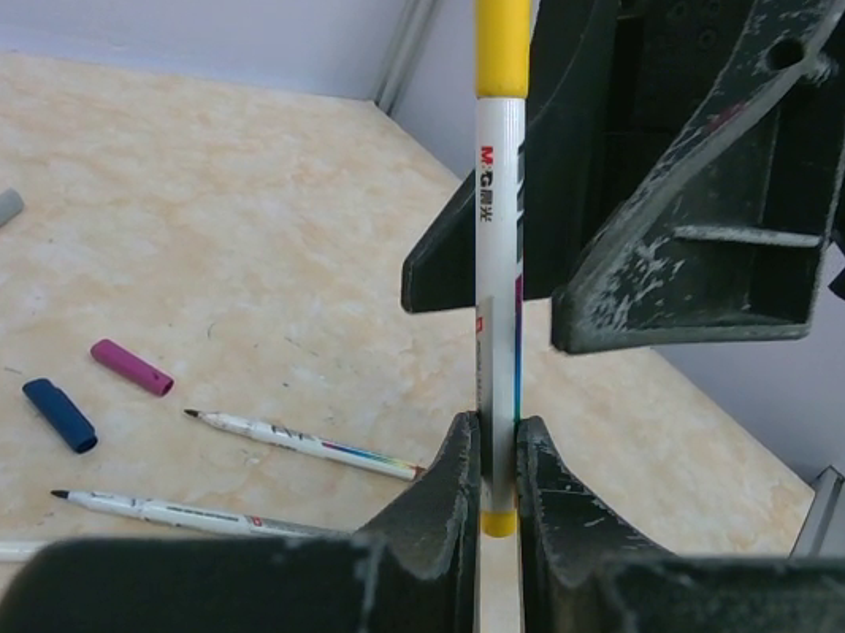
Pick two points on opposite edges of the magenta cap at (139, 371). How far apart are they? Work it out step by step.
Real size ≈ 4.5 cm
Edge pixels: (93, 344), (170, 389)
Size in the image = √((170 − 93)² + (389 − 344)²) = 89 px
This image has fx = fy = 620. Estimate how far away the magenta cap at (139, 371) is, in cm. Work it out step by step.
Depth = focal length × real size ÷ size in the image = 620 × 4.5 ÷ 89 = 31.3 cm
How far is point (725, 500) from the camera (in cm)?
51.3
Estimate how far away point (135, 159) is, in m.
0.473
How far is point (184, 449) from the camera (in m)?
0.311
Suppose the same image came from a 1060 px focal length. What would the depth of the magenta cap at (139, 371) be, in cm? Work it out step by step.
Depth = focal length × real size ÷ size in the image = 1060 × 4.5 ÷ 89 = 53.6 cm
